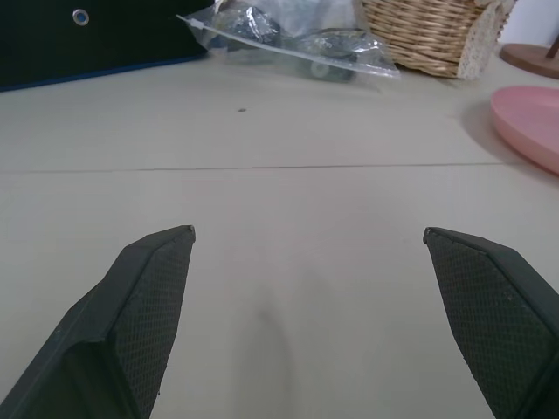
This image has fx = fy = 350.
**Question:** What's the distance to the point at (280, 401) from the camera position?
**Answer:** 0.129 m

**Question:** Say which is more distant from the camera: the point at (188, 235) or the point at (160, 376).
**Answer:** the point at (188, 235)

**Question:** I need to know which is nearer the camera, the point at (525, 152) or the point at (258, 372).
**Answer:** the point at (258, 372)

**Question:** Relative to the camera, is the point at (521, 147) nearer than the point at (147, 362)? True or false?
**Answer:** false

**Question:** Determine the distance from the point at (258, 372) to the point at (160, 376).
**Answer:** 0.069 m

